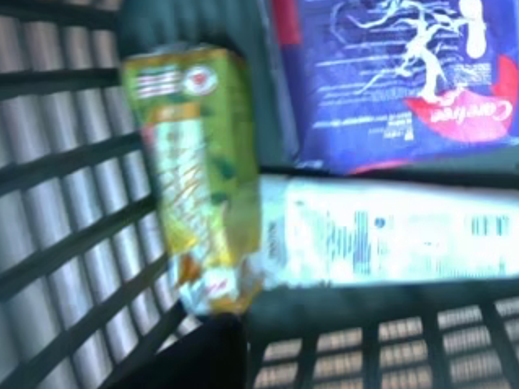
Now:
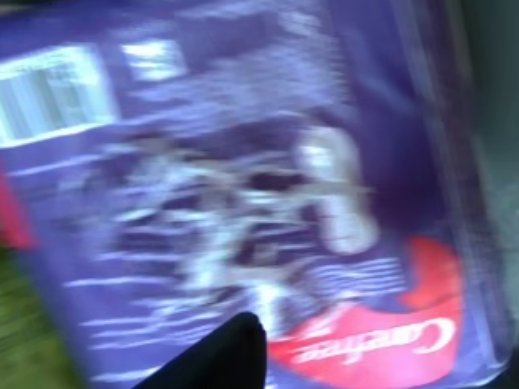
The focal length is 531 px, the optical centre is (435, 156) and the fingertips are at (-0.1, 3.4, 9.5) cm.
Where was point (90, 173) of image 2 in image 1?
[352, 1]
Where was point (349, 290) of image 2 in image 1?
[464, 81]
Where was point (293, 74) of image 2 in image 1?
out of view
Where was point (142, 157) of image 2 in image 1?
out of view
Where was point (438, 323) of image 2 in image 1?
[505, 103]
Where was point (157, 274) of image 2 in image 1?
[384, 53]
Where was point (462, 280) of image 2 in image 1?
out of view
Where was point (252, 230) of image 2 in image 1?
[438, 32]
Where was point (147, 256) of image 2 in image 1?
[381, 43]
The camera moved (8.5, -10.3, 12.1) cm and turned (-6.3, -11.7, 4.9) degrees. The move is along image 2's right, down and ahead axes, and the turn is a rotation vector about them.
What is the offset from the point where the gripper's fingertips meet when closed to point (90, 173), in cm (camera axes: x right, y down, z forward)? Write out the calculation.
In image 1: (352, 1)
Lens distortion: small
Corrected for the turn = (352, 1) rotated by (6.3, 11.7, -4.9) degrees = (444, -59)
Disparity in x = 444 − 90 = 354 px
Pixels from centre = 444 − 435 = 9 px
Depth = (focal length × move right − pixels from centre × move ahead) ÷ disparity = (531 × 8.5 − 9 × 12.1) ÷ 354 = (4513.5 − 108.9) ÷ 354 = 4404.6 ÷ 354 = 12.4 cm
Right of the camera = (x − centre x) × depth ÷ focal length = (90 − 435) × 12.4 ÷ 531 = -8.1 cm
Down from the camera = (y − centre y) × depth ÷ focal length = (173 − 156) × 12.4 ÷ 531 = 0.4 cm
From the fingertips = (right, down, depth) − fingertips = (-8.1, 0.4, 12.4) − (-0.1, 3.4, 9.5) = (-8.0, -3.0, 2.9) cm
Is that point where the fingertips would close? no
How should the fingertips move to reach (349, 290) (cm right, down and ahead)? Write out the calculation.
In image 1: (464, 81)
Lens distortion: small
Corrected for the turn = (464, 81) rotated by (6.3, 11.7, -4.9) degrees = (568, 10)
Disparity in y = 10 − 290 = -280 px
Pixels from centre = 10 − 156 = -146 px
Depth = (focal length × move down − pixels from centre × move ahead) ÷ disparity = (531 × (-10.3) − (-146) × 12.1) ÷ (-280) = (-5469.3 − (-1766.6)) ÷ (-280) = -3702.7 ÷ (-280) = 13.2 cm
Right of the camera = (x − centre x) × depth ÷ focal length = (349 − 435) × 13.2 ÷ 531 = -2.1 cm
Down from the camera = (y − centre y) × depth ÷ focal length = (290 − 156) × 13.2 ÷ 531 = 3.3 cm
From the fingertips = (right, down, depth) − fingertips = (-2.1, 3.3, 13.2) − (-0.1, 3.4, 9.5) = (-2.0, -0.1, 3.7) cm
Is that point where the fingertips would close? no
